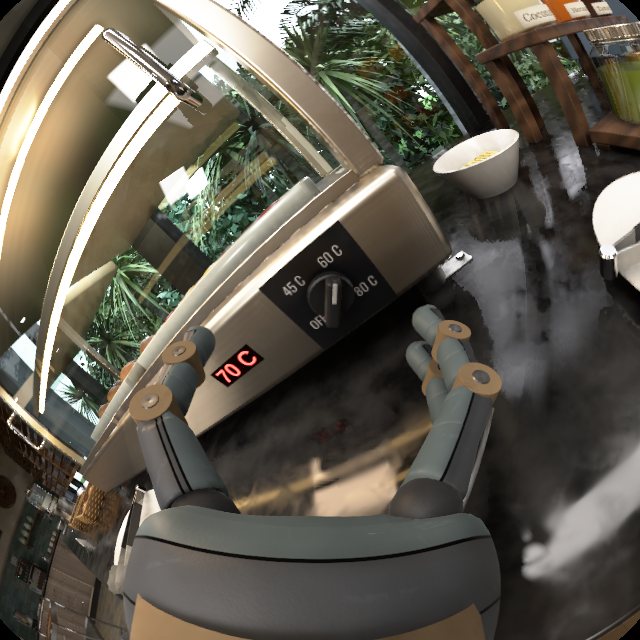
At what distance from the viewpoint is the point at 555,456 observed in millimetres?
84

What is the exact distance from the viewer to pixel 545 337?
0.423 feet

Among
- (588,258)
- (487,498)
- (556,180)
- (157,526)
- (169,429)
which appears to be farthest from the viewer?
(556,180)

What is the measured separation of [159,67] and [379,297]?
25.5 cm

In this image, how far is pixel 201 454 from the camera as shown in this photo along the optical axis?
6.1cm

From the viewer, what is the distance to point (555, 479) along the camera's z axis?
7.6 cm

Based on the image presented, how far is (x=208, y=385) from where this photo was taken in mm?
261

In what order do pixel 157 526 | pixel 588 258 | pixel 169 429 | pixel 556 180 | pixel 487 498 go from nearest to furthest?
pixel 157 526, pixel 169 429, pixel 487 498, pixel 588 258, pixel 556 180

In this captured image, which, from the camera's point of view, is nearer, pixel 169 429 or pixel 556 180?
pixel 169 429

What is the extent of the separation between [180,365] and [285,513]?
0.17 metres

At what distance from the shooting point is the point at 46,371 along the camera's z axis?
0.33 meters

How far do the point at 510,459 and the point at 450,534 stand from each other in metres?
0.12

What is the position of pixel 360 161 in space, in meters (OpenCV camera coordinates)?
(0.034, -0.131, 0.190)

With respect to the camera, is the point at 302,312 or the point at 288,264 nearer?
the point at 288,264

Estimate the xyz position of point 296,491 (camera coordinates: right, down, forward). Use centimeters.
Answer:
(-2.0, 14.3, 18.7)

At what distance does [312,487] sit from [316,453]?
3.1cm

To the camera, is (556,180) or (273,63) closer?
(273,63)

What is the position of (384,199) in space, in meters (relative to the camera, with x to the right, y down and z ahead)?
(0.048, -0.090, 0.179)

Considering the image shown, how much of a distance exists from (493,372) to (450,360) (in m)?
0.02

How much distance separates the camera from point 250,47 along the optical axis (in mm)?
128

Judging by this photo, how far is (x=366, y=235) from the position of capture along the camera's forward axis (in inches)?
7.62

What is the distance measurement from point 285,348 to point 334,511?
0.484ft

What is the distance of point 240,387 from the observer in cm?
26.5
